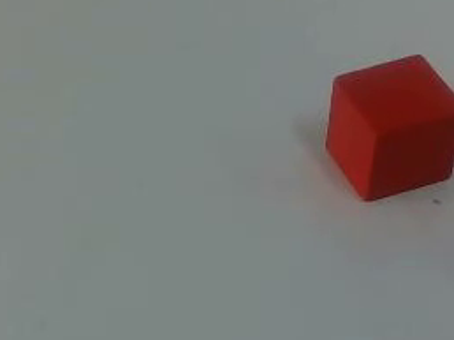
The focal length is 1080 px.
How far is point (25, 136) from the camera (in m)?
0.605
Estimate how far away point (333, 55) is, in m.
0.640
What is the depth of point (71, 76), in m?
0.639
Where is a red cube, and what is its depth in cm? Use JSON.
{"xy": [396, 127], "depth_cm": 52.3}
